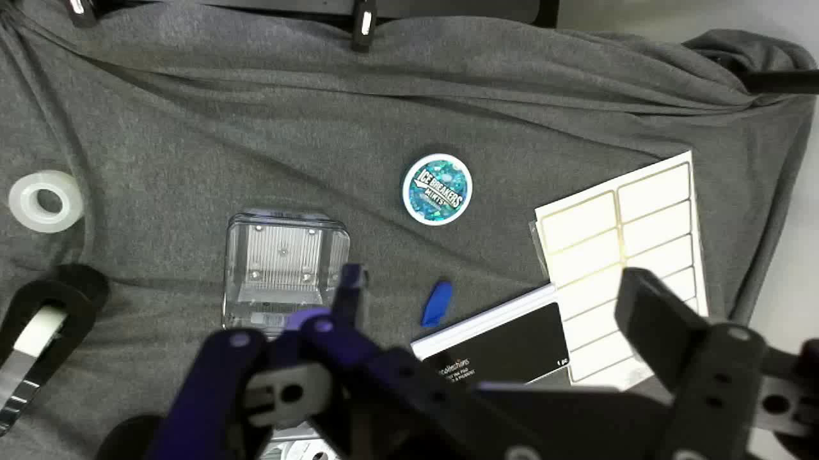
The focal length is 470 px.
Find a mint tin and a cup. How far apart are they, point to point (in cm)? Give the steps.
Mint tin: at (438, 189), depth ≈ 49.8 cm
Cup: at (128, 440), depth ≈ 46.1 cm
Gap in the image plane ≈ 39.5 cm
Depth gap = 49.8 − 46.1 = 3.7 cm
Distance = √(gap in the image plane² + depth gap²) = √(39.5² + 3.7²) = 39.7 cm
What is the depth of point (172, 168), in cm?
44.0
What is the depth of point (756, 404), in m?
0.086
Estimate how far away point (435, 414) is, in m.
0.080
